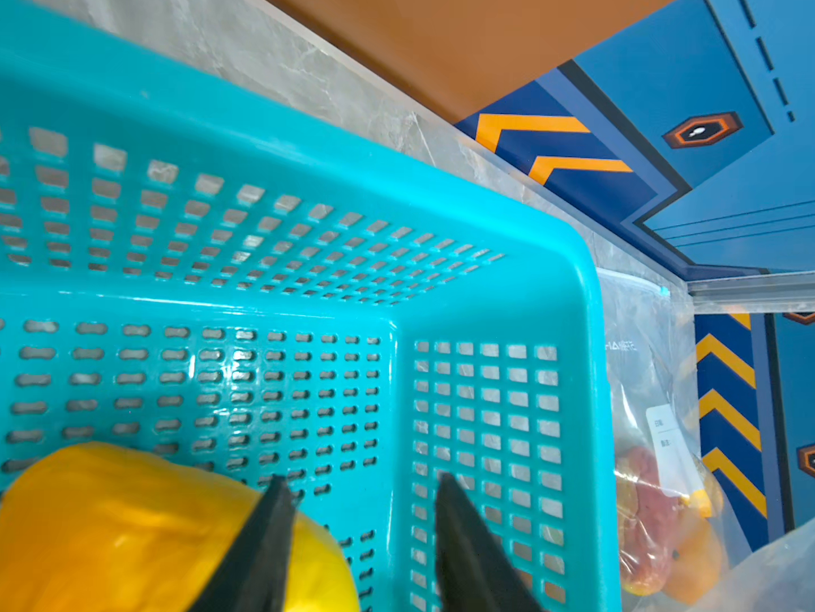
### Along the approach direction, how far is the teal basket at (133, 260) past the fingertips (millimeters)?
58 mm

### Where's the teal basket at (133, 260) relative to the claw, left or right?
Left

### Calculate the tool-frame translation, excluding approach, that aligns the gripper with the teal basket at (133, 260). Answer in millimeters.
Left by 80 mm, then up by 34 mm

